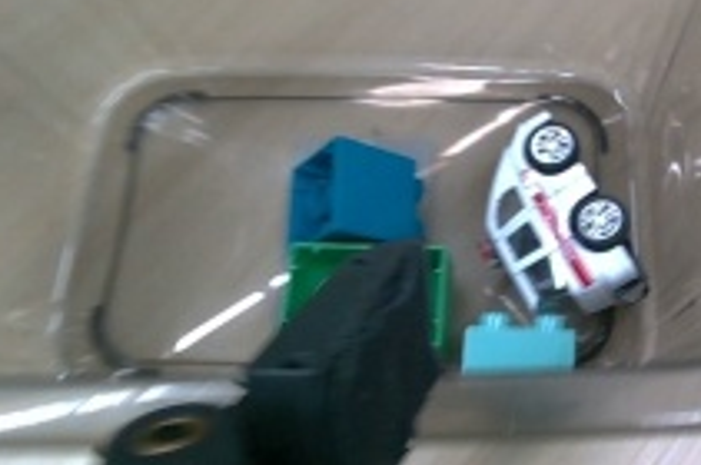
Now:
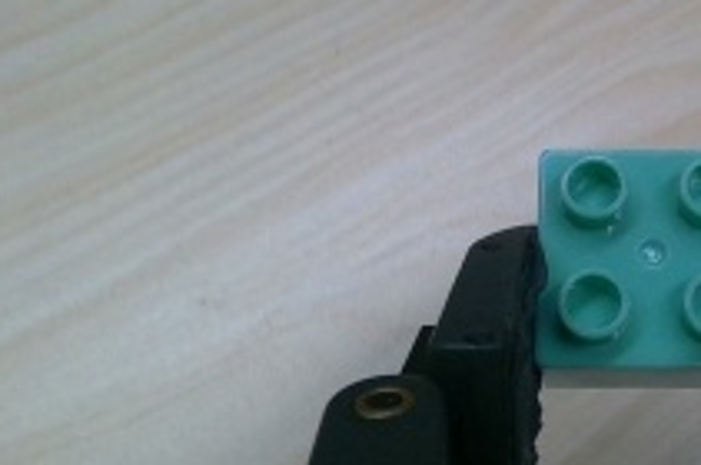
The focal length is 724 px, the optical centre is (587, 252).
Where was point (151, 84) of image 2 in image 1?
out of view
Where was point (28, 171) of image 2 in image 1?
out of view
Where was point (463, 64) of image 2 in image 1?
out of view
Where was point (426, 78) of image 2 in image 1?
out of view
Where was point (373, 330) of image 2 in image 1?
out of view
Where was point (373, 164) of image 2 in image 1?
out of view
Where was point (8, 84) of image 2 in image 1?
out of view
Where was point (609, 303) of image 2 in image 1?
out of view
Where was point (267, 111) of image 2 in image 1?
out of view
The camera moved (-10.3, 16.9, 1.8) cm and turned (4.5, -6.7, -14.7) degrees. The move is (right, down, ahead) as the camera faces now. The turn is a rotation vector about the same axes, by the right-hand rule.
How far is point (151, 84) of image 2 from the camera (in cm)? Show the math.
Match in image 1: out of view, so can't triangulate
Estimated depth ≈ 18.1 cm
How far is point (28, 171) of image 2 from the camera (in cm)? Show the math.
Match in image 1: out of view, so can't triangulate
Estimated depth ≈ 17.0 cm
